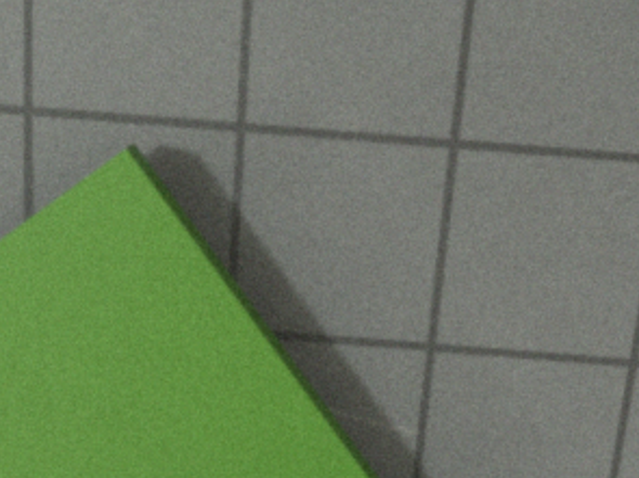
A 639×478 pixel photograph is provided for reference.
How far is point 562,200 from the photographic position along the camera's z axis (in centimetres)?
11.1

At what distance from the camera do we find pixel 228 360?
0.108 meters

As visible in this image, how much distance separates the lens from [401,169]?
0.110m

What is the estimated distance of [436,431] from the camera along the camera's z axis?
4.56 inches
